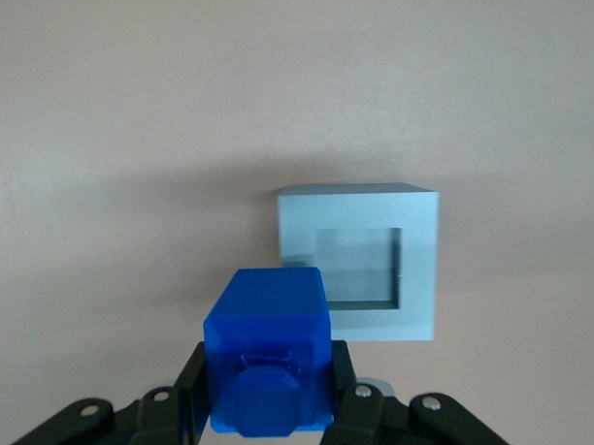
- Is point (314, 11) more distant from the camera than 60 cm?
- No
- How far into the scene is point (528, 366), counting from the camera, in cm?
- 31.1 cm
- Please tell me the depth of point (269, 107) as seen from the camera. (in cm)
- 28.3 cm
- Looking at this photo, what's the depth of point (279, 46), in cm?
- 27.6 cm
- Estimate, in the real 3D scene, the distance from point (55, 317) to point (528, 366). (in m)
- 0.403 m
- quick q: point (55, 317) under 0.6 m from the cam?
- Yes
